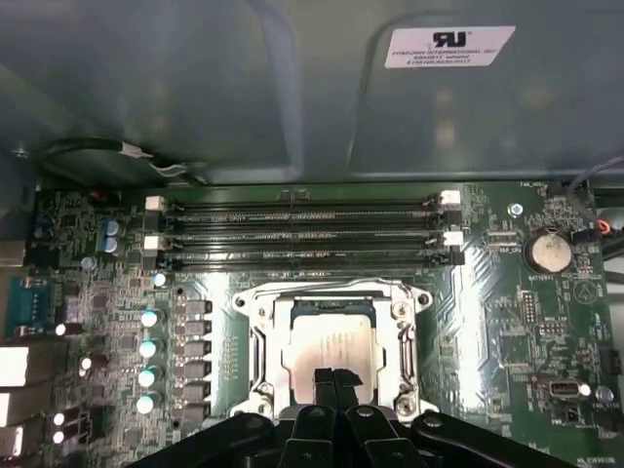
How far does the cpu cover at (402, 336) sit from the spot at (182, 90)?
5.7 inches
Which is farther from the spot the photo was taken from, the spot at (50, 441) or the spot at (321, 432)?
the spot at (50, 441)
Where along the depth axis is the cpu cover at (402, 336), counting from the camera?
7.5 inches
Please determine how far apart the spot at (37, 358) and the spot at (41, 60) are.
5.3 inches
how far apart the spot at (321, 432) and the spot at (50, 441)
6.6 inches
